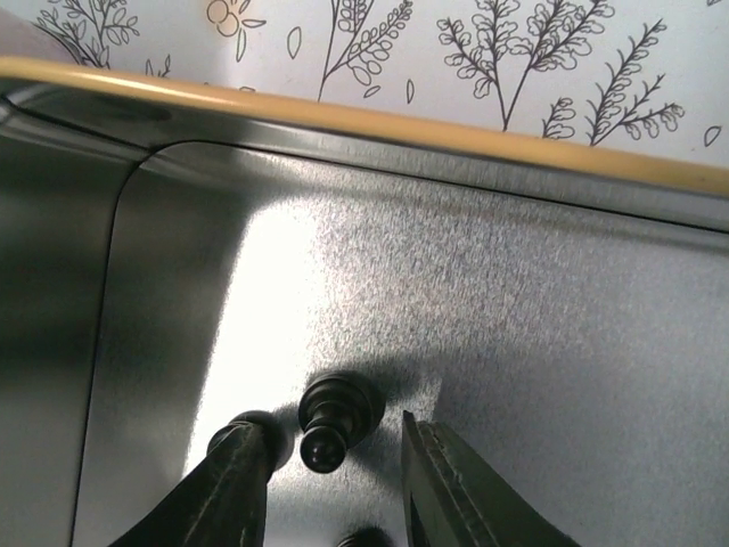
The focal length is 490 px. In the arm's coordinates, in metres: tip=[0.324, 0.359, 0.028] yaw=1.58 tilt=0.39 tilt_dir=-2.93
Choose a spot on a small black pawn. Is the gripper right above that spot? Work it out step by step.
Small black pawn: at (343, 403)
Where the gripper would land: (343, 451)
Error right in the picture ~ 0.000 m
Error up in the picture ~ 0.008 m
Picture right, in the arm's axes = (cos(yaw), sin(yaw)) = (cos(1.58), sin(1.58)) = (-0.009, 1.000)
Picture up, in the arm's axes = (-sin(yaw), cos(yaw)) = (-1.000, -0.009)
Move = error right * picture right + error up * picture up = 0.000 * (-0.009, 1.000) + 0.008 * (-1.000, -0.009) = (-0.008, 0.000) m
New position = tip + move = (0.324, 0.359) + (-0.008, 0.000) = (0.316, 0.359) m
Length of the move = sqrt((-0.008)**2 + 0.000**2) = 0.008 m
Lined up (within 0.02 m)? 0.008 < 0.02, so yes
